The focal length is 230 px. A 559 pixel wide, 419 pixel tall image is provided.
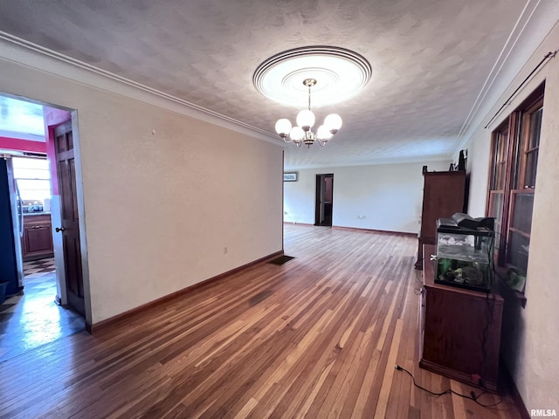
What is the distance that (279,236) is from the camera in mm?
5117

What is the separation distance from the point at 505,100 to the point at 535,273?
179 centimetres

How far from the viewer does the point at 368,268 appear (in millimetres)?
4281

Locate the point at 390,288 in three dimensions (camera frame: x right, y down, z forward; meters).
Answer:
(1.66, 1.18, 3.39)

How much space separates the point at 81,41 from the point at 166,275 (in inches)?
95.2

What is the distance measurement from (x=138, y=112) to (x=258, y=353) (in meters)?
2.80

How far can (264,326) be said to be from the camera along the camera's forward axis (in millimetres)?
2402

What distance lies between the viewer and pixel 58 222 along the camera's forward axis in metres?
2.72

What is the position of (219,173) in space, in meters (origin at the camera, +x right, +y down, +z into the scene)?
(-0.94, -0.57, 3.54)

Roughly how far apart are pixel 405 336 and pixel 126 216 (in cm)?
317

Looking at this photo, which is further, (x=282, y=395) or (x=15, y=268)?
(x=15, y=268)

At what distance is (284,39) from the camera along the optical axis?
167 cm

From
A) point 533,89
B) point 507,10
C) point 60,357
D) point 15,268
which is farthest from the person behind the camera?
point 15,268

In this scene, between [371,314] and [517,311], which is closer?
[517,311]

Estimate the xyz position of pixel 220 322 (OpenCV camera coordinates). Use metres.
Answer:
(-0.65, 1.24, 2.48)

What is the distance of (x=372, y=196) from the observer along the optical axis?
8086mm

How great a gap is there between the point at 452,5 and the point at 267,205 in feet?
12.3

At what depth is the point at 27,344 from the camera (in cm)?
209

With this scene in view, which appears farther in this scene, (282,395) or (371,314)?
(371,314)

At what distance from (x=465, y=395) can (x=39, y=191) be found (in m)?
7.82

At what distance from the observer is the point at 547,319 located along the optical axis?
1249 millimetres

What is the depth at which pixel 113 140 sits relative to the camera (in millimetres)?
2359

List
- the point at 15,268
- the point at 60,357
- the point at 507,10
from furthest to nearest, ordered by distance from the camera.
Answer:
the point at 15,268, the point at 60,357, the point at 507,10
